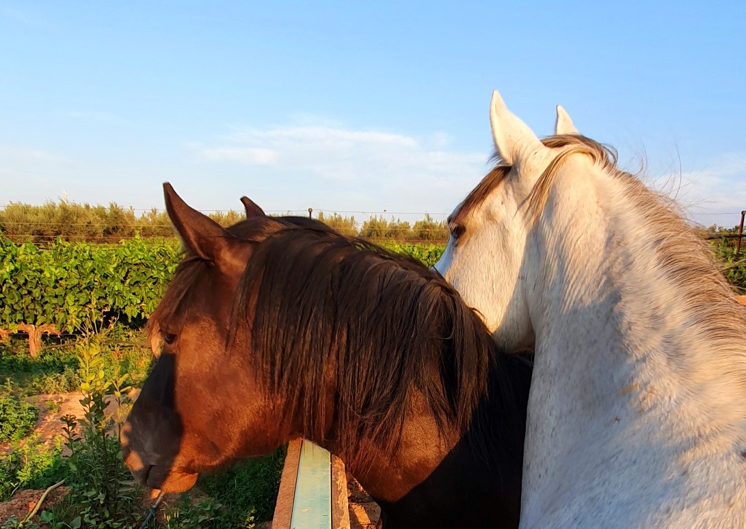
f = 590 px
Q1. Confirm or deny: the brown horse at <330, 372> is wider than 0.2 m. Return a boolean.
A1. true

